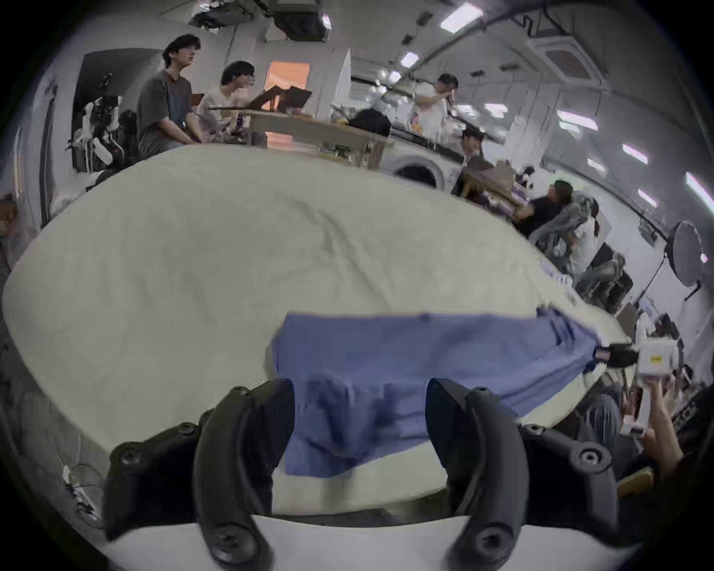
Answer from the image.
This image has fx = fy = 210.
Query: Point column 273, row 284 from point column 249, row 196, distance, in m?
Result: Around 0.235 m.
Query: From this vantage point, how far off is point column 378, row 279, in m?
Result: Around 0.272 m.
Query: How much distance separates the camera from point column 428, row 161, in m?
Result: Around 1.239 m.
